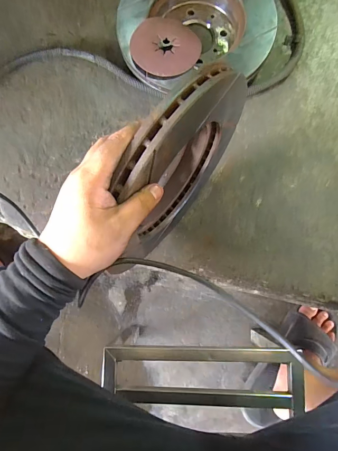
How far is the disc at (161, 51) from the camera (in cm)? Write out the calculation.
Edge pixels: (129, 47), (201, 47)
Real size ≈ 11.4 cm
Size in pixels = 201 − 129 = 72 px
Focal length ≈ 310 px
Depth = focal length × real size ÷ size in pixels = 310 × 11.4 ÷ 72 = 49.1 cm
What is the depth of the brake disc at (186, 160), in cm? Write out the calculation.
Edge pixels: (239, 73), (125, 256)
Real size ≈ 23.6 cm
Size in pixels = √((239 − 125)² + (256 − 73)²) = 216 px
Depth = focal length × real size ÷ size in pixels = 310 × 23.6 ÷ 216 = 33.9 cm
